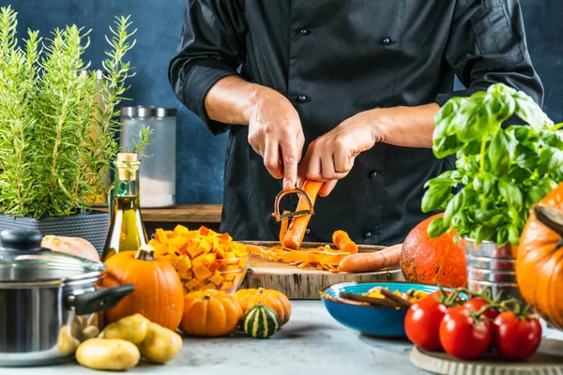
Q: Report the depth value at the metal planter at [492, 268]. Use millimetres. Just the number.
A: 1760
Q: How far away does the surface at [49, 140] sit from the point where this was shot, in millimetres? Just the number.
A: 2184
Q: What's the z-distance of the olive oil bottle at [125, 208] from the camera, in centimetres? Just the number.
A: 196.2
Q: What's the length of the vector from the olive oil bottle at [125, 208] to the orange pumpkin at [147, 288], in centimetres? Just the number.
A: 23.3
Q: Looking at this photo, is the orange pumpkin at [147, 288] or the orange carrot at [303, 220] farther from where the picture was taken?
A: orange carrot
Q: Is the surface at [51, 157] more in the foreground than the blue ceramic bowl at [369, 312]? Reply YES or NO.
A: NO
